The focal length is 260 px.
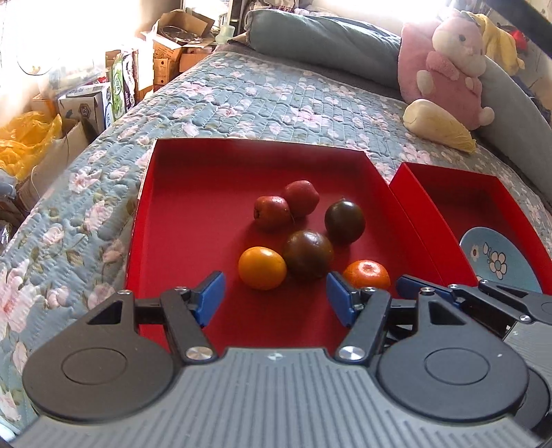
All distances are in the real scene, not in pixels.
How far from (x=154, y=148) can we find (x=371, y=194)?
0.778ft

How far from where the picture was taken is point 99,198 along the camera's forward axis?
0.206 meters

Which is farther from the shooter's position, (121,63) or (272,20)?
(121,63)

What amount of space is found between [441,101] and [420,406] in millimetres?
707

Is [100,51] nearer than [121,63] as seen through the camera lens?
Yes

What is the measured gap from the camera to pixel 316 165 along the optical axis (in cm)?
29.0

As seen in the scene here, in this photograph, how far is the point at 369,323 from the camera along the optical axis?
0.075 metres

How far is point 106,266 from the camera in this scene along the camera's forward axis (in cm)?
16.5

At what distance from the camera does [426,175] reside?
10.18 inches

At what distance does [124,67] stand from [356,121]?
1294mm

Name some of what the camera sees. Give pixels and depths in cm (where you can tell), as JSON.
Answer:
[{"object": "flowered quilt", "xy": [276, 100], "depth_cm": 41.7}, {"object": "orange mandarin", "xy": [368, 273], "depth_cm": 18.1}, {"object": "blue flowered plate", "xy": [497, 259]}]

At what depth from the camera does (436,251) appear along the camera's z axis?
0.196 meters

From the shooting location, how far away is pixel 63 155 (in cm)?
63.1

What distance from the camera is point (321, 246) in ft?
0.615

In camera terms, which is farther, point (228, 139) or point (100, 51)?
point (100, 51)

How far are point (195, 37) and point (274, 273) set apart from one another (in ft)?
6.626

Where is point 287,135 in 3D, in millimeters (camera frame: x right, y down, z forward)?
(14, -112, 344)

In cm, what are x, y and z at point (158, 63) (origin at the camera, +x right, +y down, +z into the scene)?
(-82.1, -106.2, 141.5)
